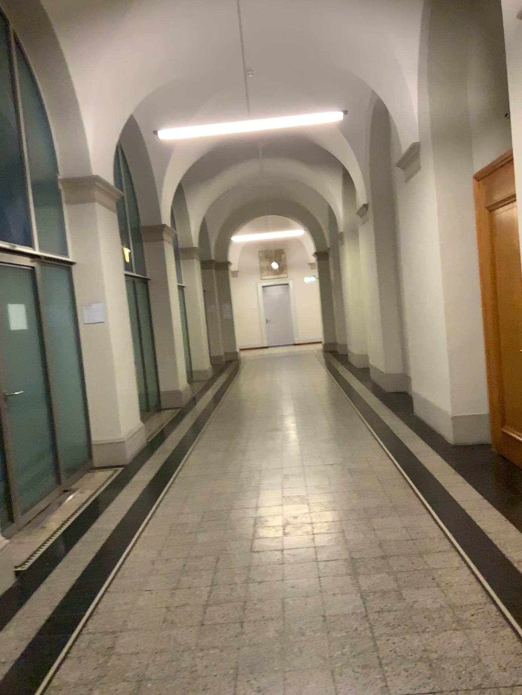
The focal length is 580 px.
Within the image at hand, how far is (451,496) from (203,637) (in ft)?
7.35

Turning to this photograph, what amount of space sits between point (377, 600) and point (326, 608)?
26cm

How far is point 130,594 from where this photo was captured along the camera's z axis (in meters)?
3.19

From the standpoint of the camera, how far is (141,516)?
440 cm

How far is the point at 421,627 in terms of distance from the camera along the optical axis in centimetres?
262

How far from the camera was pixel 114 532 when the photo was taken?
414 centimetres

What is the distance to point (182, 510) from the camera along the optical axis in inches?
174

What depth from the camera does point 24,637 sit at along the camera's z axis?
286 centimetres

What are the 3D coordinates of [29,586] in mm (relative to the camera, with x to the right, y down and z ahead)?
(-1351, 1451, 3410)

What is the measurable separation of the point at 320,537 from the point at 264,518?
1.80 feet

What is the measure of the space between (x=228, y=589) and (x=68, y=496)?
89.3 inches

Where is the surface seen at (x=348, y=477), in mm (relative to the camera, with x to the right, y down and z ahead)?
(737, 1155, 4852)

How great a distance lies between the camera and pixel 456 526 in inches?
145

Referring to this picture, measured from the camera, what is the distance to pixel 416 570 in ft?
10.4

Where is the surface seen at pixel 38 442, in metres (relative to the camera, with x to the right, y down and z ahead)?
(-1.87, 0.86, 4.88)

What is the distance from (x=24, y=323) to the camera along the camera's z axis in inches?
192
